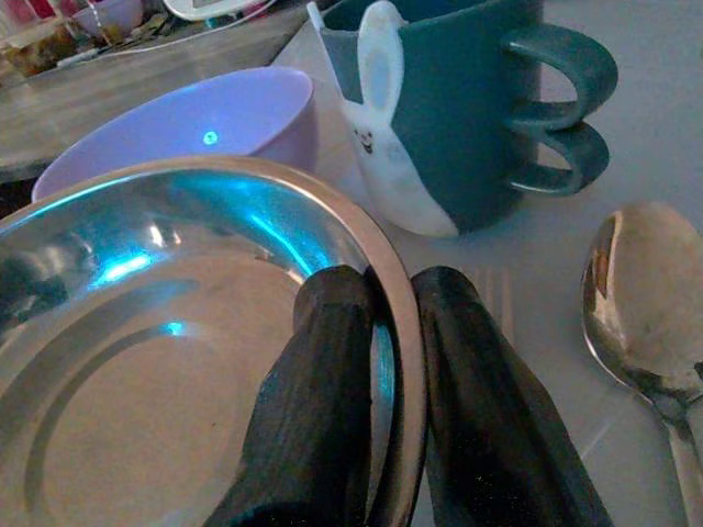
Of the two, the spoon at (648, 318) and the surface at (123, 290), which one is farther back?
It's the surface at (123, 290).
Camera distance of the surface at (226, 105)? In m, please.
Approximately 0.253 m.
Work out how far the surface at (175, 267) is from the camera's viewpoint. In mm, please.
Somewhere near 157 mm.
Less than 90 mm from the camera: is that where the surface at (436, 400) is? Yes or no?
yes
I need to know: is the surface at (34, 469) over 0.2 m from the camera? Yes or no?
no
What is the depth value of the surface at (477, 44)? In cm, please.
That's 13.2 cm.
